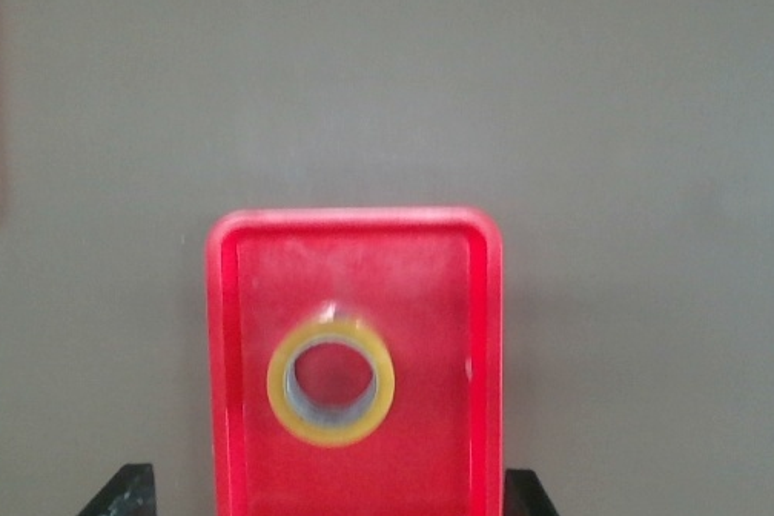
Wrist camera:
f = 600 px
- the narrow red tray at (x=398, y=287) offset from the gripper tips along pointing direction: 0.402 metres
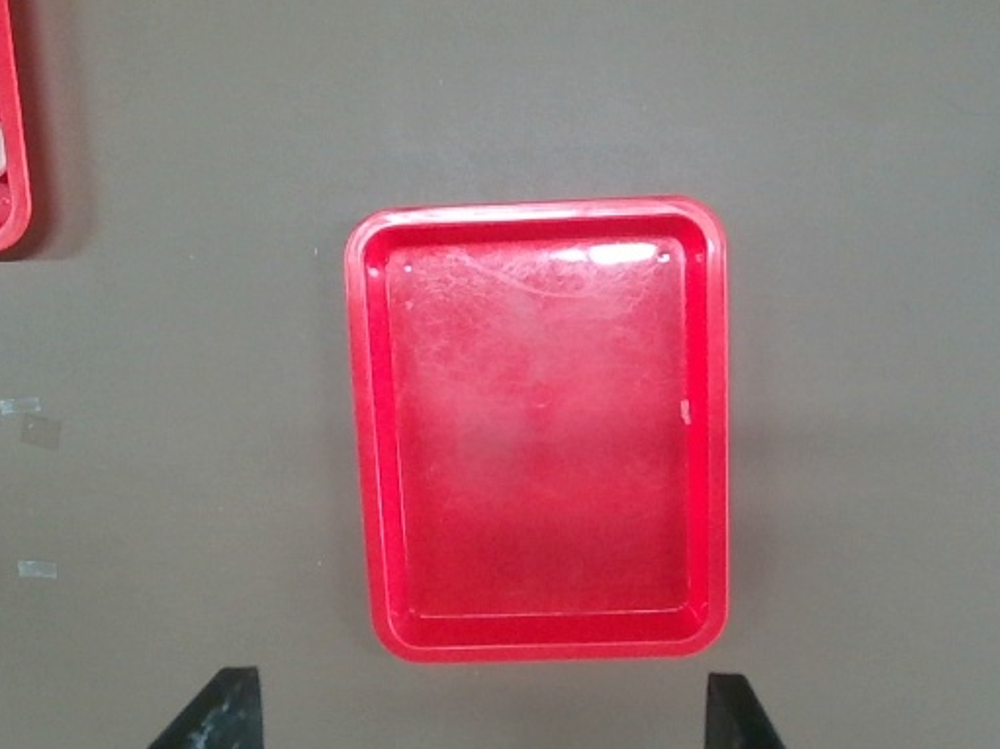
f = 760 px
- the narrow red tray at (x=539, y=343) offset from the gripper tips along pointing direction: 0.408 metres
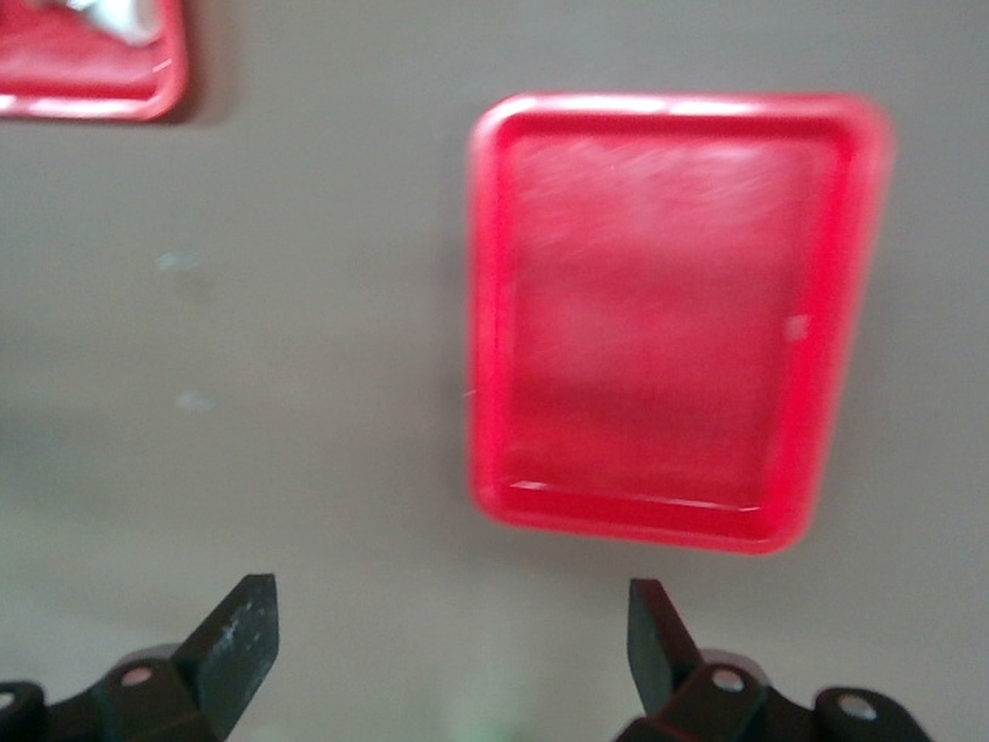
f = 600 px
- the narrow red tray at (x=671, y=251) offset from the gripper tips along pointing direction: 0.290 metres
